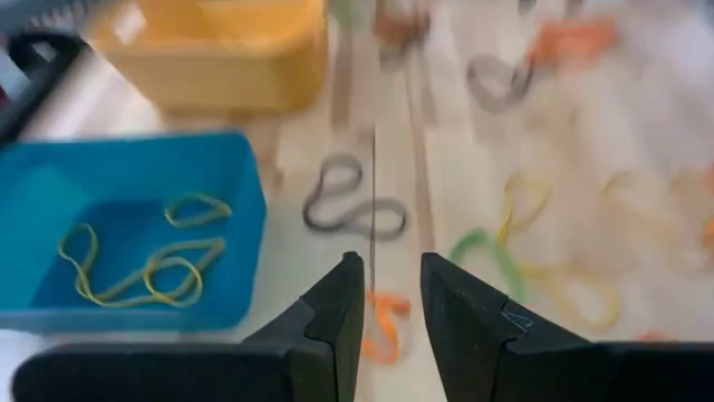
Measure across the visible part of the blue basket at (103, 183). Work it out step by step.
Physical size: about 13.1 cm
Edges: (131, 139), (133, 328)
Size in the image = sqrt((133 - 131)^2 + (328 - 139)^2) = 189 px
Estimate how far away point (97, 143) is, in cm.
25.8
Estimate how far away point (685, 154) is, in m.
0.289
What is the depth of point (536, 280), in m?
0.242
